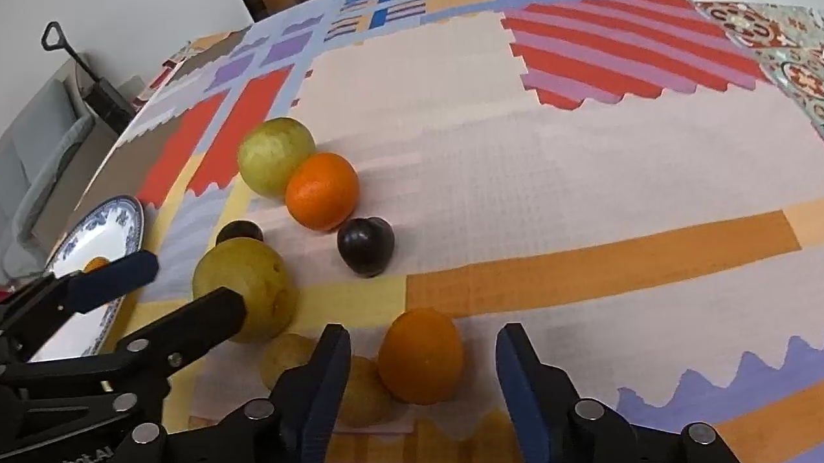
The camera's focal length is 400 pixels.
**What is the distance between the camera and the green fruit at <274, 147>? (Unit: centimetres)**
Maybe 21.2 cm.

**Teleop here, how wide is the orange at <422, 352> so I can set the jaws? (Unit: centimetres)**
About 2.9 cm.

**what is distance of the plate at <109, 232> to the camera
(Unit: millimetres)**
Its depth is about 290 mm.

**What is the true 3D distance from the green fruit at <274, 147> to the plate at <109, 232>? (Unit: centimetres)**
approx 23.0 cm

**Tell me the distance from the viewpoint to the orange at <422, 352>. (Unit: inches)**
5.2 in or so.

